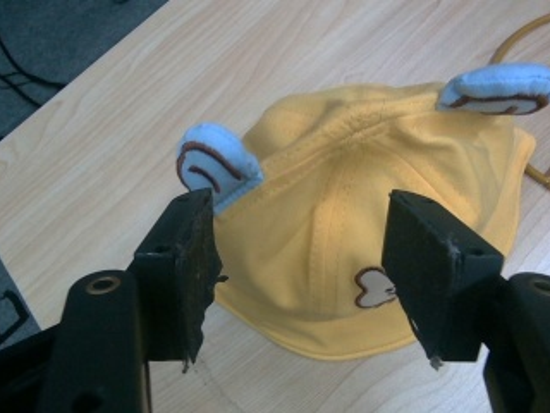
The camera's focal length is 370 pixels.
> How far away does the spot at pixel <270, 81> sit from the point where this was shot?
Around 314 mm
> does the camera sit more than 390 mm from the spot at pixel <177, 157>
No
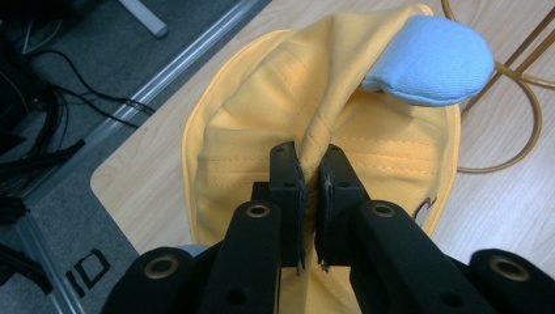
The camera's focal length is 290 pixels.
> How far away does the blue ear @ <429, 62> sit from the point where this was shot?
Around 95 mm
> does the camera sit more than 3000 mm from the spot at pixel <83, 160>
No
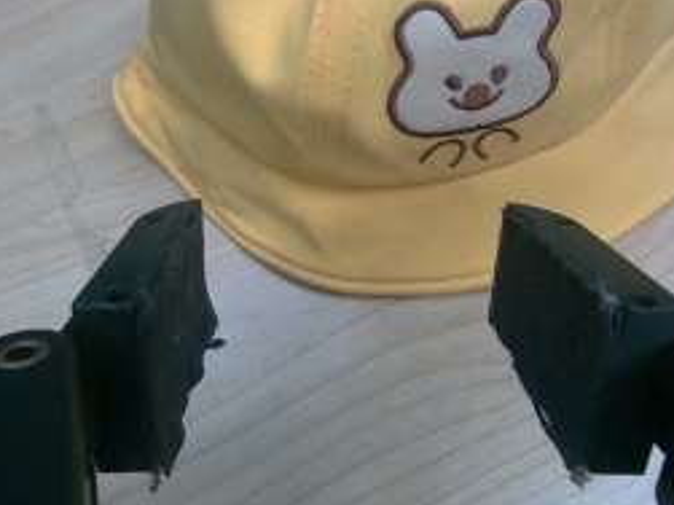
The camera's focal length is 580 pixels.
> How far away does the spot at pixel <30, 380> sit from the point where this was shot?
Around 63 mm
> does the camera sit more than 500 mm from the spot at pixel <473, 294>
No
